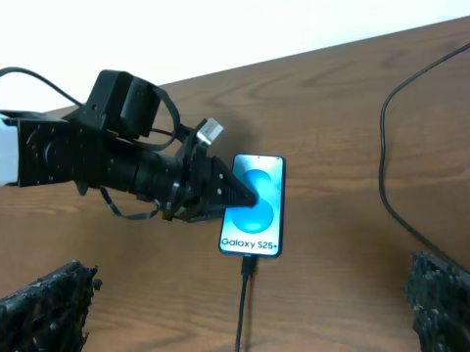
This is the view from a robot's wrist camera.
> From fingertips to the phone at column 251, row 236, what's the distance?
Approximately 315 millimeters.
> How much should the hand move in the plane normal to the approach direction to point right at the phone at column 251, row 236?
Right 11 millimeters, then down 169 millimeters.
